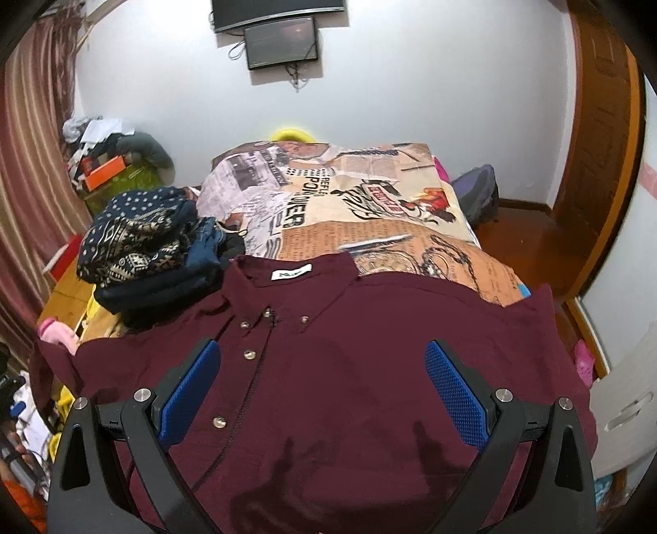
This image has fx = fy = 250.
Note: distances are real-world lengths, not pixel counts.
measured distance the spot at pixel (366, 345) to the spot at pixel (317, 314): 0.076 meters
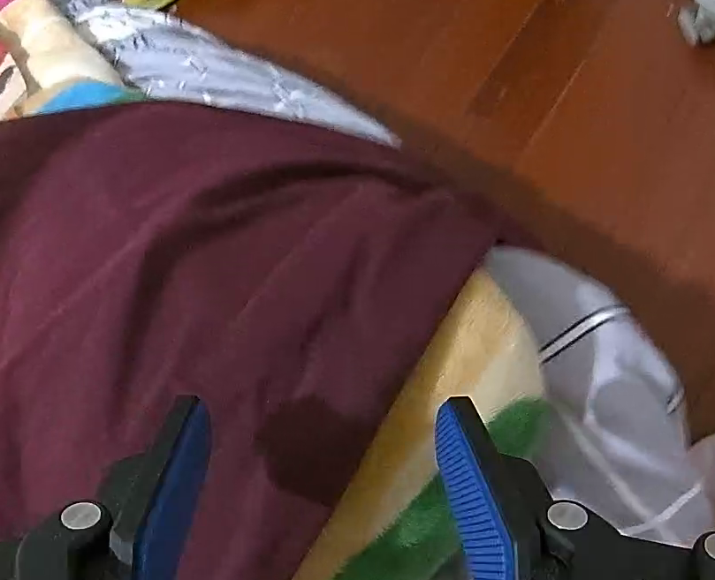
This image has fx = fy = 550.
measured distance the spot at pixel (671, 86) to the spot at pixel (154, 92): 0.632 meters
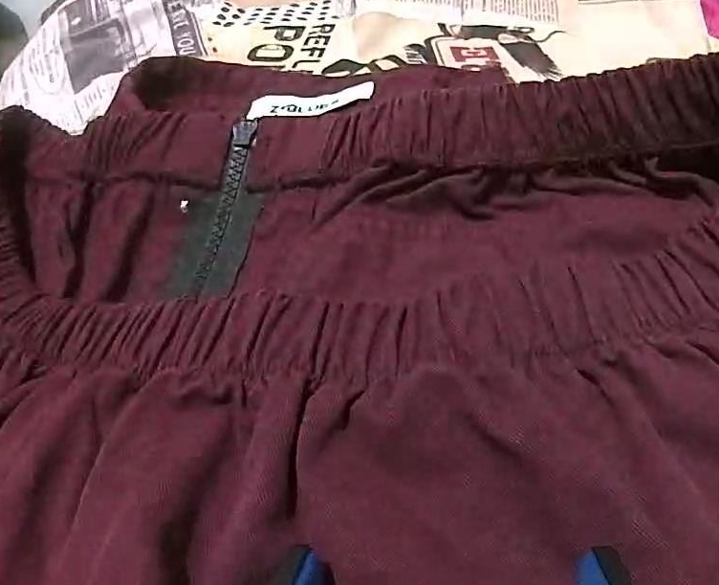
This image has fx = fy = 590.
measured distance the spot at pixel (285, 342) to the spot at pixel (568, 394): 0.076 meters
